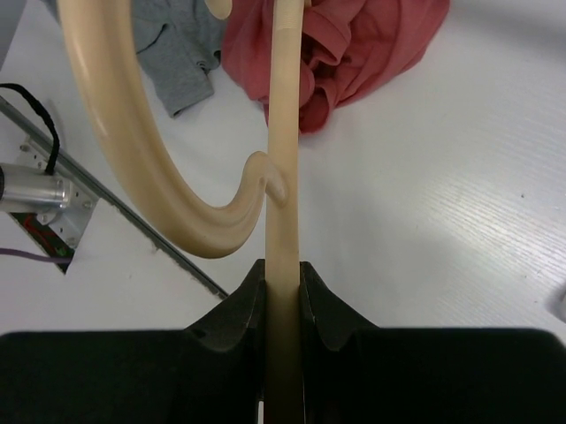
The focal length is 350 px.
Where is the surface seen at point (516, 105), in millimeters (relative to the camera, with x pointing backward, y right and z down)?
(-287, 190, -93)

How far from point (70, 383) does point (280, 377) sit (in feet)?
0.254

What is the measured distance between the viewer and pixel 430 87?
12.44 inches

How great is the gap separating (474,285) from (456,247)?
3.5 centimetres

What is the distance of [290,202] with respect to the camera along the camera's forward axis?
0.406 feet

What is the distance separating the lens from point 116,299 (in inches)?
17.91

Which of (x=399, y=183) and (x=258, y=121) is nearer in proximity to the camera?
(x=399, y=183)

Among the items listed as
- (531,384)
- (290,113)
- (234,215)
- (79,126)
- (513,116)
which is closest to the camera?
(531,384)

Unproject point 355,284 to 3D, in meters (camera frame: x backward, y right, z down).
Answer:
(-0.334, 0.064, 0.066)

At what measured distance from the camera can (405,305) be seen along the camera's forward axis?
0.314 metres

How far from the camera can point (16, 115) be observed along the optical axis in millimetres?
576

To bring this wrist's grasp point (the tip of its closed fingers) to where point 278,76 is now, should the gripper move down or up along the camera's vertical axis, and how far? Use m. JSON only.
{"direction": "up", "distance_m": 0.078}

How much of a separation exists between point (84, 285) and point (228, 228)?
1.656ft

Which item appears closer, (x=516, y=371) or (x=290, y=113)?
(x=516, y=371)

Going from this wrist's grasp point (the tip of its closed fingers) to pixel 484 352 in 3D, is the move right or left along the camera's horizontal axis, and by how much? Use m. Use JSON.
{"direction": "right", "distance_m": 0.021}

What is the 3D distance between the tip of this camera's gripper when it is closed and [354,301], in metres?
0.205

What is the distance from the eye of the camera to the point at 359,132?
341mm

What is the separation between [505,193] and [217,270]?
0.298m

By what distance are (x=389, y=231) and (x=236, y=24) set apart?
247 millimetres

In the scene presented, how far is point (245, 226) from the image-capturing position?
0.247ft

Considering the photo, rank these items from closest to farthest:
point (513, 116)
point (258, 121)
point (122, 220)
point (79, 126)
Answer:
point (513, 116)
point (258, 121)
point (122, 220)
point (79, 126)

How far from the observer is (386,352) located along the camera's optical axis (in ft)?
0.106

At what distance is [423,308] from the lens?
0.308 m

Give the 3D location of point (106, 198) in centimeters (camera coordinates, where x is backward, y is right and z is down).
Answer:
(-47.8, -25.3, -2.5)

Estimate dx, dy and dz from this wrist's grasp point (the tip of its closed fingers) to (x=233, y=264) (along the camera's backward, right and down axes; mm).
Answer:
(-242, -60, 33)

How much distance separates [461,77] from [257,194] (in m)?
0.296

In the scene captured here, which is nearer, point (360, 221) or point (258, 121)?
point (360, 221)
